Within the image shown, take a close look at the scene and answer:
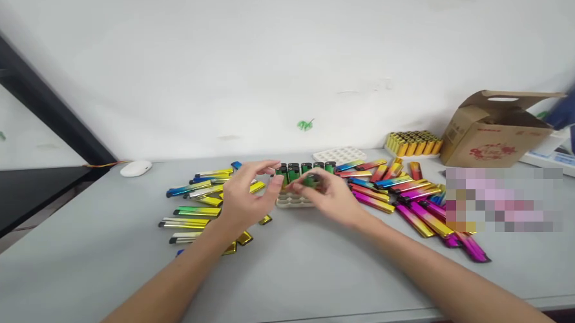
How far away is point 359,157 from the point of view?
0.504 metres

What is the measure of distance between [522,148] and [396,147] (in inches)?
9.04

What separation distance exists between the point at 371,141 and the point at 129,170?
594 millimetres

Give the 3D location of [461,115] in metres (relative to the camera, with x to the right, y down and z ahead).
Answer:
(0.374, -0.129, 0.401)

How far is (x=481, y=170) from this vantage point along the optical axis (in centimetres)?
51.4

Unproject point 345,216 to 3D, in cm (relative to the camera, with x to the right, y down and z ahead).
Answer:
(7.6, 9.2, 27.3)

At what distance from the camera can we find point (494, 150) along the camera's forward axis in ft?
1.305

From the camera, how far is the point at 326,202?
0.281 m

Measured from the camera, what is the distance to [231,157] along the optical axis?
547 millimetres

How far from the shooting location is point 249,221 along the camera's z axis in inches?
11.00

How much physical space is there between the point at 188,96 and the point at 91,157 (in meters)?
0.308

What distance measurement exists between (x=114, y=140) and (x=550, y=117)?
1130mm

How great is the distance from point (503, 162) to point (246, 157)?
1.939ft

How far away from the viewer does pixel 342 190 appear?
29.1 cm

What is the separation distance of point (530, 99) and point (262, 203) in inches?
22.48

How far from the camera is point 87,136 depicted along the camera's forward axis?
0.507m

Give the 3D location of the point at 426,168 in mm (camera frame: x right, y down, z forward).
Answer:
(320, 21, 454)

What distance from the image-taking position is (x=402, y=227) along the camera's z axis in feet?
1.097
